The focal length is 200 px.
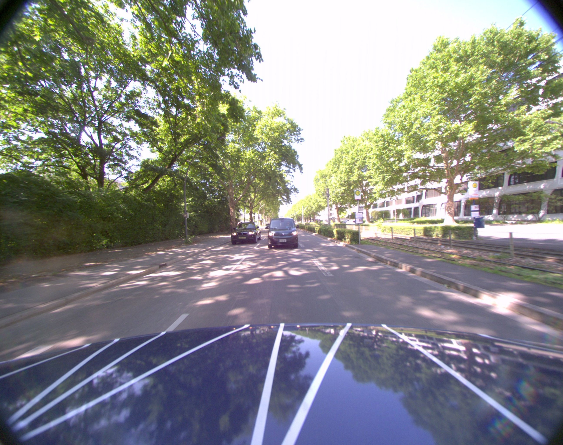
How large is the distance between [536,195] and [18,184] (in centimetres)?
4385

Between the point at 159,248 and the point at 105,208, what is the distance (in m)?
3.91

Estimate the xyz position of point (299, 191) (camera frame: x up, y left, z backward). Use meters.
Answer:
(8.79, -4.56, -53.09)

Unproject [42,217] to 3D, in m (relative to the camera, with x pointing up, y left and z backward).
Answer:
(0.30, 10.56, -8.68)

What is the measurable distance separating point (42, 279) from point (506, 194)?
43.3m

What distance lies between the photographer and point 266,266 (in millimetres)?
7538

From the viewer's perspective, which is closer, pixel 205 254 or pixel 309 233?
pixel 205 254

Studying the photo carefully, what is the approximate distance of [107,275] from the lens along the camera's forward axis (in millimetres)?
6614

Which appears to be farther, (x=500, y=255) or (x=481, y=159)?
(x=481, y=159)

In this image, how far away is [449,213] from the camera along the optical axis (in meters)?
27.6

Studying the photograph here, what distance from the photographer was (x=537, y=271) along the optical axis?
5630mm

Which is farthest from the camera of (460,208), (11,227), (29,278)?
(460,208)

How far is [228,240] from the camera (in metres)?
19.4

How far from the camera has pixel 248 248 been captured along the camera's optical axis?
13.2 m

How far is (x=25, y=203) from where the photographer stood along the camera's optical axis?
8.28 m

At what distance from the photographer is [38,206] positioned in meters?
8.52

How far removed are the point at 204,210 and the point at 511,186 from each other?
1805 inches

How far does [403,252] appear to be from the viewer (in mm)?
9622

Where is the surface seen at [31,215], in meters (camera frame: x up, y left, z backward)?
(0.37, 10.49, -8.26)

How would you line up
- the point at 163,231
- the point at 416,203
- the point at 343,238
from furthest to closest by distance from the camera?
1. the point at 416,203
2. the point at 163,231
3. the point at 343,238

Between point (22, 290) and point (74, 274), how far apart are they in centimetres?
190

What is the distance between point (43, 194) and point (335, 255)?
13307 mm

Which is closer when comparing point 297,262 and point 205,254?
point 297,262
